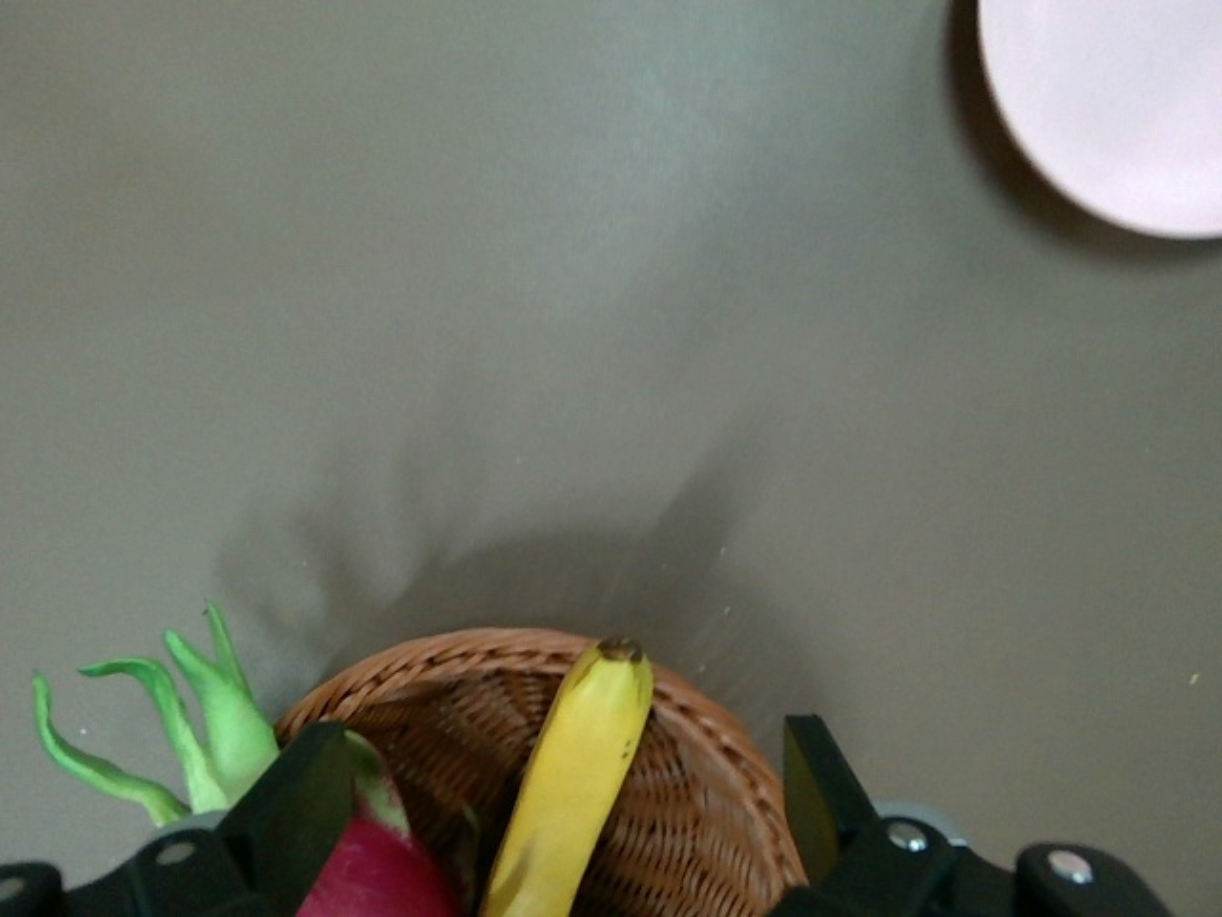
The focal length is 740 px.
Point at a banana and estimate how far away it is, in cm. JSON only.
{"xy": [587, 744], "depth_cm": 25.0}
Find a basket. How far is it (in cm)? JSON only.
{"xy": [451, 705], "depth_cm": 34.0}
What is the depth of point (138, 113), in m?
0.320
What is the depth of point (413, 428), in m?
0.338
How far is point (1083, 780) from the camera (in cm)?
36.6
